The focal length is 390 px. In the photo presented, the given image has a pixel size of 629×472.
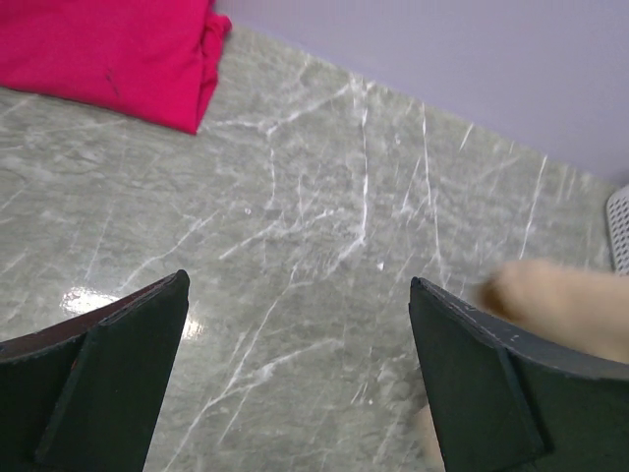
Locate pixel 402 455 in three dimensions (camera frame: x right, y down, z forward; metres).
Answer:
(0.097, 0.236, 0.414)

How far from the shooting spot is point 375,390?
42.9 centimetres

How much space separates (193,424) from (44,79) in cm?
39.3

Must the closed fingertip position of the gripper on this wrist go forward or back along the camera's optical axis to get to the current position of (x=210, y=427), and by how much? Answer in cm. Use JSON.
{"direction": "forward", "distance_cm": 21.9}

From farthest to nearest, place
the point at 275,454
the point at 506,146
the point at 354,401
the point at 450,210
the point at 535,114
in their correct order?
1. the point at 506,146
2. the point at 535,114
3. the point at 450,210
4. the point at 354,401
5. the point at 275,454

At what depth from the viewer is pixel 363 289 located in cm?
46.5

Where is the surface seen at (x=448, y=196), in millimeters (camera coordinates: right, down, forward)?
(196, -61, 555)

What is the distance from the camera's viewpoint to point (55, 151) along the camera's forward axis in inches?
16.06

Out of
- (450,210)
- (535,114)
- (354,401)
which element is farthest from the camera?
(535,114)

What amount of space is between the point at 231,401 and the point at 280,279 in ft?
0.45

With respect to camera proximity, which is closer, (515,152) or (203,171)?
(203,171)

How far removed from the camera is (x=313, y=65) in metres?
0.56

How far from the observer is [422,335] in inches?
5.22

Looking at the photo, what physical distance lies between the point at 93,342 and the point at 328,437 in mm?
367

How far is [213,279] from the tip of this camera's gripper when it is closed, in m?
0.29

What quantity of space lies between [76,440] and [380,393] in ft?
1.29

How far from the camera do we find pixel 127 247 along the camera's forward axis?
1.310 ft

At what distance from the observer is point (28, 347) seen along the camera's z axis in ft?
0.26

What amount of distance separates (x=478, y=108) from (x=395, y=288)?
328 millimetres

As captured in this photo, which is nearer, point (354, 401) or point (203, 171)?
point (354, 401)

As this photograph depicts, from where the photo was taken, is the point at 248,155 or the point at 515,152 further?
the point at 515,152

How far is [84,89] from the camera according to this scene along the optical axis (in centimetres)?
41.7

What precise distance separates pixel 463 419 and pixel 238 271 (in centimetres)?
35.1

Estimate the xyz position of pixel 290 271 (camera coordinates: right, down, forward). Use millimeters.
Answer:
(-26, 38, 445)

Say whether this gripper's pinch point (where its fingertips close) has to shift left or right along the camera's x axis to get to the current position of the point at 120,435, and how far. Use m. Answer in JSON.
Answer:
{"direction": "left", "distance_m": 0.044}

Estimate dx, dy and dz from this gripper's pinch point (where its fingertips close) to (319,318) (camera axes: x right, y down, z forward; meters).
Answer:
(0.014, 0.073, 0.288)

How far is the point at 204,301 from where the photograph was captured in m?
0.41
